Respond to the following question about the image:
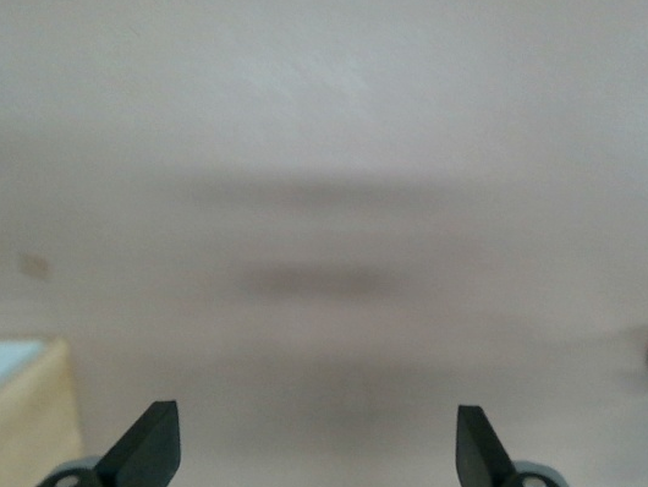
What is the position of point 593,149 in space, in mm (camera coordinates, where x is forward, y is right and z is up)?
(476, 283, 98)

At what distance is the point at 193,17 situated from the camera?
1.471 feet

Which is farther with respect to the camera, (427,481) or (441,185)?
(427,481)

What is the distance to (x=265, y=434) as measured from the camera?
0.555 metres

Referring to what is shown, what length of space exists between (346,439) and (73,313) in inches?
13.16

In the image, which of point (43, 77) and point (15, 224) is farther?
point (15, 224)

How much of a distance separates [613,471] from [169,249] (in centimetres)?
60.1

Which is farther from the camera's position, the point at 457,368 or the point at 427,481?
the point at 427,481

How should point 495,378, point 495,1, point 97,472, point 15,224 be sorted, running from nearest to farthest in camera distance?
point 97,472 → point 495,1 → point 15,224 → point 495,378

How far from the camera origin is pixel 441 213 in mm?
493

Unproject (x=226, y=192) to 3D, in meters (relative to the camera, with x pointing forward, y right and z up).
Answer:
(0.487, -0.098, 0.052)

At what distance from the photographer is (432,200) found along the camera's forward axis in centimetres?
48.9

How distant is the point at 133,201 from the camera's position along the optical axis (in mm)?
490

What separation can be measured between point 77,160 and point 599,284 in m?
0.569

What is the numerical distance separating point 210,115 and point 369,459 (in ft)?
1.408

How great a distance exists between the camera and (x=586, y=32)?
44.9 centimetres

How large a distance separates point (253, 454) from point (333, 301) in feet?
0.696

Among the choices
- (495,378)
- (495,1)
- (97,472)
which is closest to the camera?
(97,472)

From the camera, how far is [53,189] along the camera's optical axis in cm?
48.7

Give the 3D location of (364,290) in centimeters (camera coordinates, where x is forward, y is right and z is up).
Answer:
(51.3, 4.5, -5.1)

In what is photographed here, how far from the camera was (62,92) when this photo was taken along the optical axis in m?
0.465

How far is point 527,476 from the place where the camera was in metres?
0.110

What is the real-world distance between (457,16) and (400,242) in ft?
0.754
